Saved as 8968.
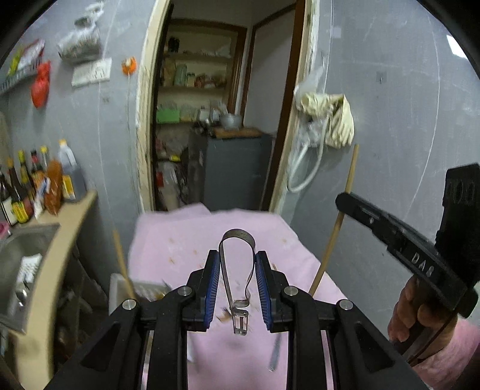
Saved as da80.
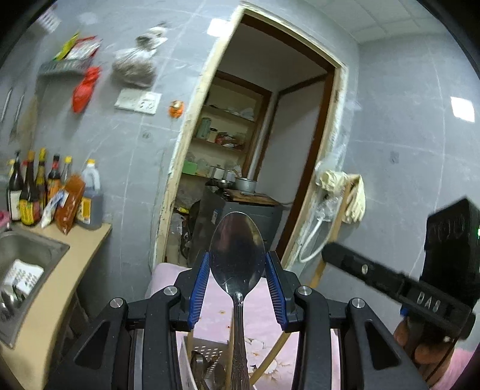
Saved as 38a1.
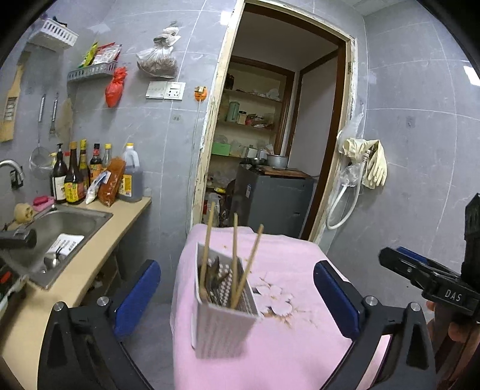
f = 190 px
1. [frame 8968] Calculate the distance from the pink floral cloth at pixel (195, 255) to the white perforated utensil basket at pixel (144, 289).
Close to 23.9 cm.
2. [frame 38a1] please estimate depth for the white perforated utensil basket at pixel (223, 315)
17.5 cm from the camera.
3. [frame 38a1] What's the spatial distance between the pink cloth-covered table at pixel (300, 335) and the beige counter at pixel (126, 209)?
It's about 70.9 cm.
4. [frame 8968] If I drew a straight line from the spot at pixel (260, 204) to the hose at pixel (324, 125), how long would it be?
Just about 89.9 cm.
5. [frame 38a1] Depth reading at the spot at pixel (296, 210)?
Roughly 138.8 cm.
